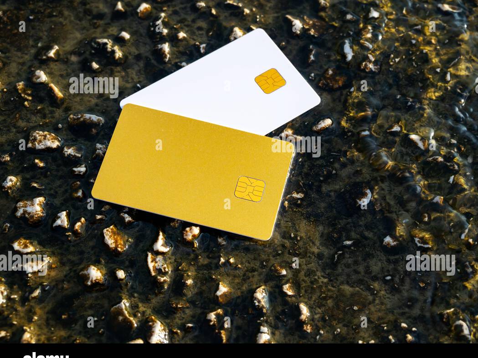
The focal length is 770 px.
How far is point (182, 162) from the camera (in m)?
0.361
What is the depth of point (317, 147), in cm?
37.1
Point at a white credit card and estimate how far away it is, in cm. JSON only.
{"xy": [235, 87], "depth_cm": 37.9}
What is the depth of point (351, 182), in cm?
36.4
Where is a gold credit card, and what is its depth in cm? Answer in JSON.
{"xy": [195, 171], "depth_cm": 36.0}
